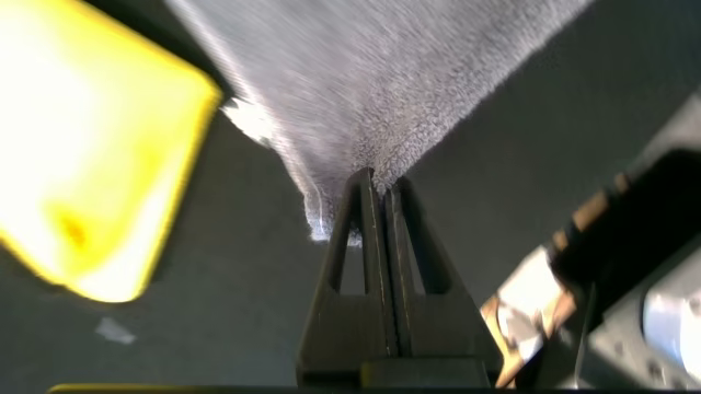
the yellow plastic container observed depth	6 inches
